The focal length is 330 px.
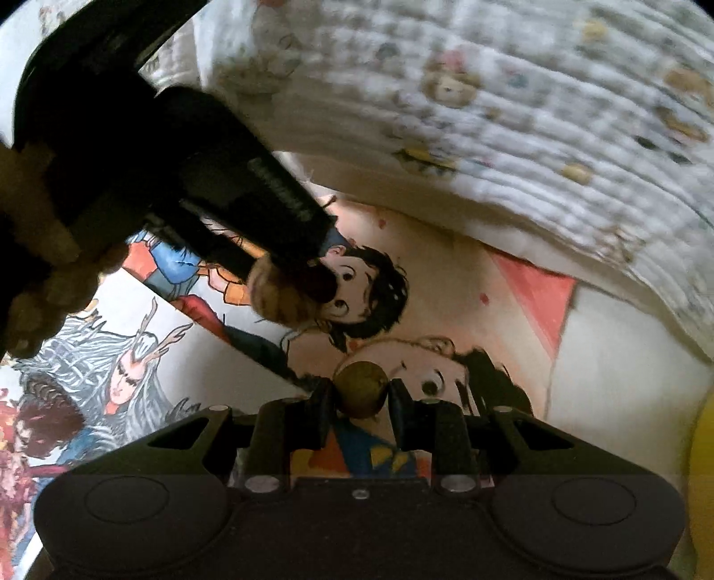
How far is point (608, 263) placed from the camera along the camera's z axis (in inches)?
6.52

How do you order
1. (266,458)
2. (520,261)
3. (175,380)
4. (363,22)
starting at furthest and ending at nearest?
1. (520,261)
2. (175,380)
3. (363,22)
4. (266,458)

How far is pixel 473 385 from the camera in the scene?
0.638 ft

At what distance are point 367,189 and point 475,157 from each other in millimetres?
85

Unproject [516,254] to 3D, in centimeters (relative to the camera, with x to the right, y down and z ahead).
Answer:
(10.6, -3.7, 21.1)

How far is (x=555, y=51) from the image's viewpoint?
0.328ft

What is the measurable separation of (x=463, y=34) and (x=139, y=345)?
27.6cm

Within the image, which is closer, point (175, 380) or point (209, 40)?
point (209, 40)

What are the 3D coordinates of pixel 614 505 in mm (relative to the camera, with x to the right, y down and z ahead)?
(46, 36, 40)

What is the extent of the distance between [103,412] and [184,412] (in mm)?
69

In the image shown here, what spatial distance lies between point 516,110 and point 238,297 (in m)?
0.22

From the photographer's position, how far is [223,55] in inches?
5.21

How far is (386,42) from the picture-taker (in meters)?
0.13

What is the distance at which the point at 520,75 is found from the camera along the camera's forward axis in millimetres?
119

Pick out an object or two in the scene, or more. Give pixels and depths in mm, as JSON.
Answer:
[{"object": "smaller brown fruit", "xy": [361, 388], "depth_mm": 133}, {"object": "bunched white quilted cloth", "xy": [512, 111], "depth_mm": 135}]

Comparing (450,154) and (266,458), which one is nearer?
(266,458)

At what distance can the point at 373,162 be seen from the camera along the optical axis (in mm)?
182

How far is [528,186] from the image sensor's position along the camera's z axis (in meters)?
0.16
